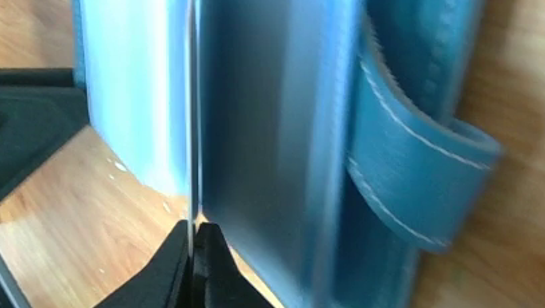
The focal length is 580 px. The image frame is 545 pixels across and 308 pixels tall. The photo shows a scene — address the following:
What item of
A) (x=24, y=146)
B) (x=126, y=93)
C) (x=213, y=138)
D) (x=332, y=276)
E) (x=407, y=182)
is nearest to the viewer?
(x=407, y=182)

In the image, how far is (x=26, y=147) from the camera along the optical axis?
0.22 meters

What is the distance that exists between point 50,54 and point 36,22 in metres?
0.02

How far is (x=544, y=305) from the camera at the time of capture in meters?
0.10

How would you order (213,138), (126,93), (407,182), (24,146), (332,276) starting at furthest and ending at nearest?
(24,146), (126,93), (213,138), (332,276), (407,182)

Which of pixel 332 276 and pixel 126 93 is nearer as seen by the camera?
pixel 332 276

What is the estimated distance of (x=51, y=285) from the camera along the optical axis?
0.39 m

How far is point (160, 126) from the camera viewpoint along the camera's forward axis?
0.17 metres

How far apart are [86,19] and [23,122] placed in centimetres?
5.4

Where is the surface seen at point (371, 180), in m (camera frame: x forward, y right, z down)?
(0.103, 0.017, 0.005)

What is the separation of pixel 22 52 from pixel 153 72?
0.19 m

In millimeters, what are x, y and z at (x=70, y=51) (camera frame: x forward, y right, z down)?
(251, -91, -46)

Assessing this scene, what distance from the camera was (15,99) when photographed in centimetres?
21.1

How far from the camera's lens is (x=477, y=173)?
9.4cm

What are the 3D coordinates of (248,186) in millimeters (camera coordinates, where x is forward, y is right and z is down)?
(138, -6, 8)

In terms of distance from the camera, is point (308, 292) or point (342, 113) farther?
point (308, 292)

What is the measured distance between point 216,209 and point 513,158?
0.08 m

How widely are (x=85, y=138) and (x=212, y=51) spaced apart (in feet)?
0.48

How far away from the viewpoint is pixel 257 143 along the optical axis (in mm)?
130

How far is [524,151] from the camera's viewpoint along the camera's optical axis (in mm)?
98

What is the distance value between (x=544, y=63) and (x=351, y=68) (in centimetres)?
2.9

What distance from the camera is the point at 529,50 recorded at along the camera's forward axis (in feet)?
0.31

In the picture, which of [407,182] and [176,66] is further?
[176,66]
